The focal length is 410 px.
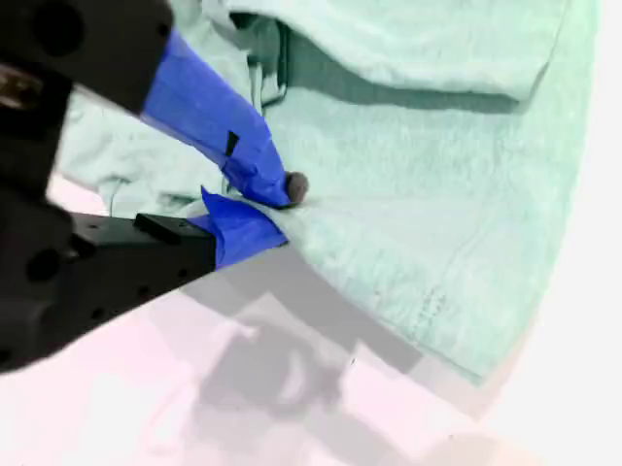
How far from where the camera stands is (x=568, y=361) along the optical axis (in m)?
0.131

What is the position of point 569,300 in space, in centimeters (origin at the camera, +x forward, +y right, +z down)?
(13.5, 7.5, 2.6)

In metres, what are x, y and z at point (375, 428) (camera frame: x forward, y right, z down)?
(0.152, 0.015, 0.080)

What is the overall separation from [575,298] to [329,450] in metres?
0.105

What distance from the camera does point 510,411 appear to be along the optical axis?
13.4 centimetres

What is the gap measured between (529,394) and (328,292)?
0.266 ft

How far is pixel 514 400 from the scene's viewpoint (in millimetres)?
135

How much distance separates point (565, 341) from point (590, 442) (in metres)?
0.030

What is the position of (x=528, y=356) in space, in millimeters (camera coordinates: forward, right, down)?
(136, 62, 46)

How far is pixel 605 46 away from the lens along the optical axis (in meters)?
0.149

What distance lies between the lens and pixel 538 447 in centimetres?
12.9

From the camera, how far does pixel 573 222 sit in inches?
5.43

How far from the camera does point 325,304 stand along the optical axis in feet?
0.577

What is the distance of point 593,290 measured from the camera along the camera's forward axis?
0.436ft

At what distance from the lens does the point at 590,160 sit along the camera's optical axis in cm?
14.2
